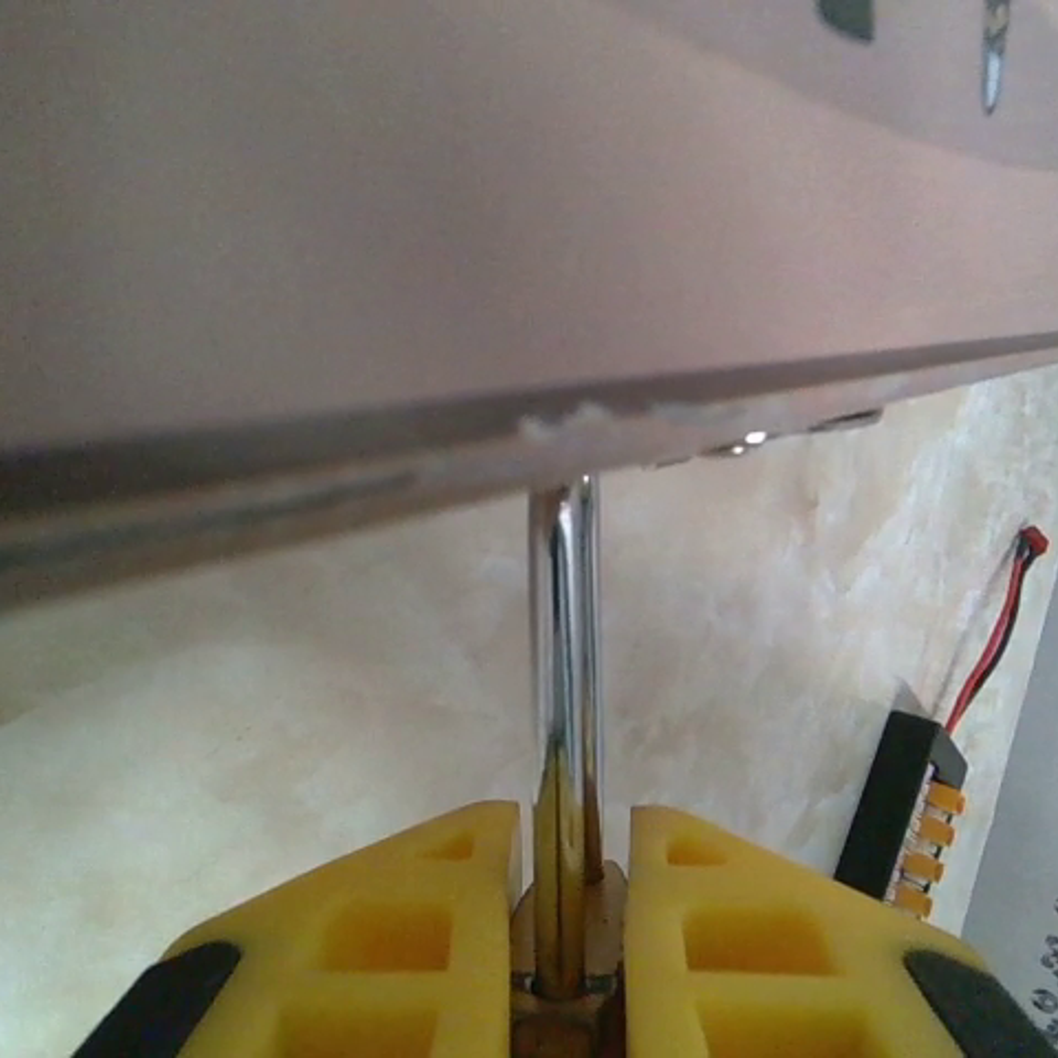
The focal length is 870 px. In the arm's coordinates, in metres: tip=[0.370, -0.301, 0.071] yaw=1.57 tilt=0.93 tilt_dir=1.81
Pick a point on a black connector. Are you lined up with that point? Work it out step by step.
Black connector: at (904, 799)
Spot straight below the gripper: (280, 712)
Gap right in the picture ≈ 0.240 m
Gap up in the picture ≈ -0.123 m
Picture right, in the arm's axes = (cos(yaw), sin(yaw)) = (cos(1.57), sin(1.57)) = (0.001, 1.000)
Picture up, in the arm's axes = (-sin(yaw), cos(yaw)) = (-1.000, 0.001)
Move = gap right × picture right + gap up × picture up = 0.240 × (0.001, 1.000) + (-0.123) × (-1.000, 0.001) = (0.123, 0.240) m
Target = tip + move = (0.370, -0.301) + (0.123, 0.240) = (0.493, -0.061) m
Distance to move = √(0.123² + 0.240²) = 0.270 m
Lined up (within 0.02 m)? 0.270 ≥ 0.02, so no
